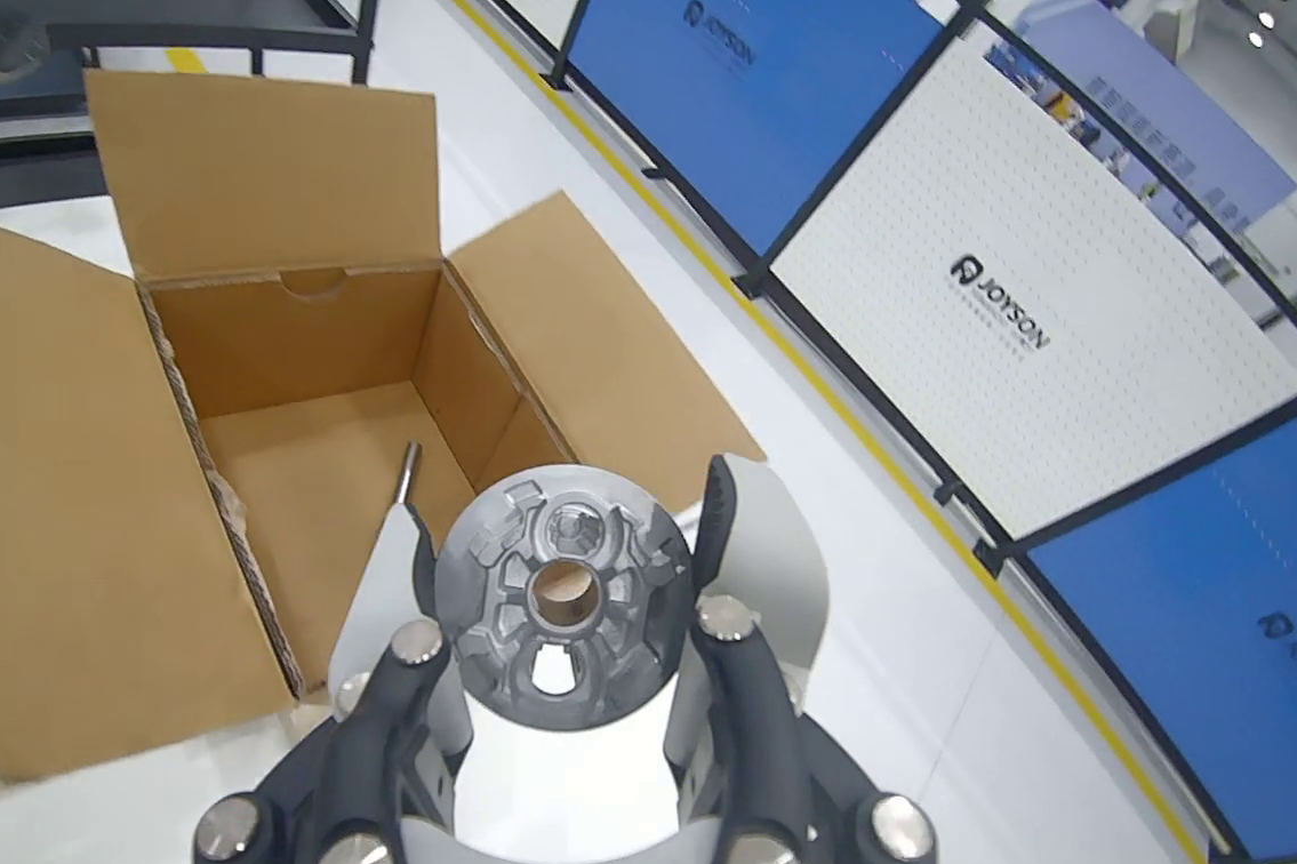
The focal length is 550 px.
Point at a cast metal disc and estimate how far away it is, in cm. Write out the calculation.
Position in the image: (512, 572)
Opposite edges: (564, 464), (564, 732)
Size in the image = 732 - 464 = 268 px
Actual size ~ 5.5 cm
Depth = focal length * actual size / size in the image = 550 * 5.5 / 268 = 11.3 cm
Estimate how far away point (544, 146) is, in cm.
224.8
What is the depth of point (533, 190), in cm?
203.6
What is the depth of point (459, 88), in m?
2.214
